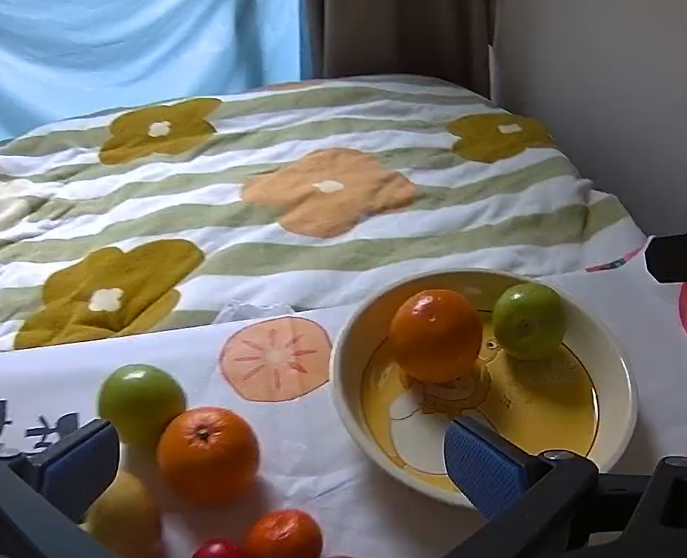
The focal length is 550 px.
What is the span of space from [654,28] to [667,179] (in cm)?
28.9

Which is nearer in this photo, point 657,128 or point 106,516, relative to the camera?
point 106,516

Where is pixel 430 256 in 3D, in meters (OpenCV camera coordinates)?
(0.125, -0.033, 0.789)

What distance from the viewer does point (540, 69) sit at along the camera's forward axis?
1260mm

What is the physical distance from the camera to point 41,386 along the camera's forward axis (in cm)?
37.0

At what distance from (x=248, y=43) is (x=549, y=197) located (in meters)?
1.059

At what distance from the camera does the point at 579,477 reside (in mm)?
91

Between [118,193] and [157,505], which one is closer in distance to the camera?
[157,505]

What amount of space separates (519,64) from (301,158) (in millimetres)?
725

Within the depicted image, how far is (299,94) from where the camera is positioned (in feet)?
4.069

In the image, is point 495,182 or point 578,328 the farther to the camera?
point 495,182

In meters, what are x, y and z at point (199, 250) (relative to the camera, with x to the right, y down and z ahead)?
(-0.214, -0.043, 0.807)

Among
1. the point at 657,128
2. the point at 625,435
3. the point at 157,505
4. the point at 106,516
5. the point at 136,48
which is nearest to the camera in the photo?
the point at 106,516

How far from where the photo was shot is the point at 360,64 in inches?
58.31

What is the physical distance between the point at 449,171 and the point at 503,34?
2.152 ft

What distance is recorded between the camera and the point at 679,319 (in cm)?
40.6

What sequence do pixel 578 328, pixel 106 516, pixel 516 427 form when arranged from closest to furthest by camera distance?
pixel 106 516, pixel 516 427, pixel 578 328

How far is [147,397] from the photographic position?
309 mm

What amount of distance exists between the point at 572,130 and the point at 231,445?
1.185 meters

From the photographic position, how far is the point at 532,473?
0.103 meters

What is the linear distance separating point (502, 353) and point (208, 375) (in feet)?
0.692

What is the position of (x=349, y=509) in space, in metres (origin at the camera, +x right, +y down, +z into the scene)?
(0.005, 0.132, 0.299)

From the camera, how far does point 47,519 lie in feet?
0.231
